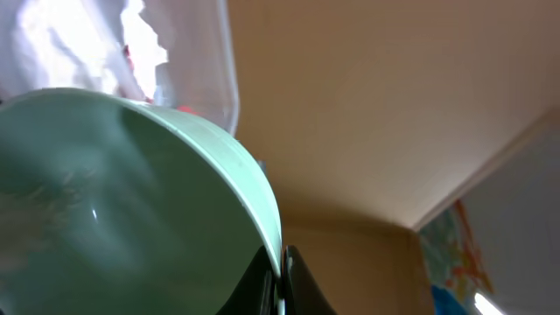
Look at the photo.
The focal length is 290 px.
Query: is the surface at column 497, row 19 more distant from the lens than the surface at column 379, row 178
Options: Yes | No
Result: No
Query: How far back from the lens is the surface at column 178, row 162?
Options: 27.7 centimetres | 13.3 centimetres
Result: 13.3 centimetres
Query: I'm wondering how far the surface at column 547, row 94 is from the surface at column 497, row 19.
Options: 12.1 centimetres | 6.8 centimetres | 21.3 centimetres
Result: 21.3 centimetres
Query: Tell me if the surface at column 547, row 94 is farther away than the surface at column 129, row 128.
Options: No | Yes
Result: Yes
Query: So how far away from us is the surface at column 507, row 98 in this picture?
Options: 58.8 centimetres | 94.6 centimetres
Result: 58.8 centimetres
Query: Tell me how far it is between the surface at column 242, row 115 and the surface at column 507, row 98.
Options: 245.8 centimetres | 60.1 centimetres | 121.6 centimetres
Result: 60.1 centimetres
